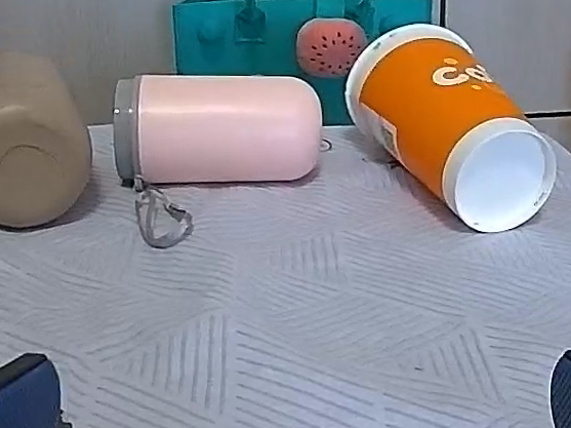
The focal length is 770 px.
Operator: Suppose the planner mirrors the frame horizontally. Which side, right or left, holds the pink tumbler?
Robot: right
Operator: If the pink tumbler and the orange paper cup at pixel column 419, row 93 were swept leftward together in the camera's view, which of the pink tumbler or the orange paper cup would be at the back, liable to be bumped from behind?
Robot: the orange paper cup
